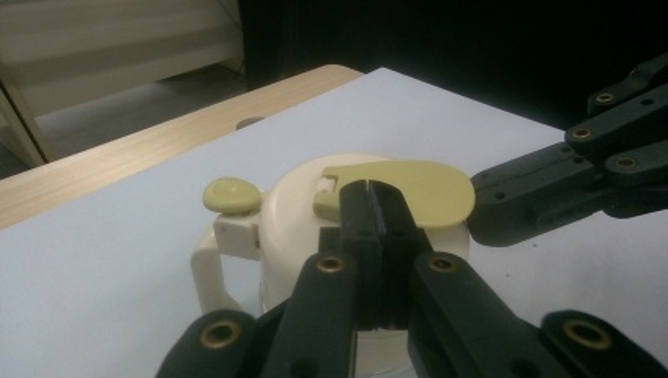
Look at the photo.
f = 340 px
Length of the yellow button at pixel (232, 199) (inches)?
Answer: 0.8 inches
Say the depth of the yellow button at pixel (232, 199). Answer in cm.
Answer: 13.1 centimetres
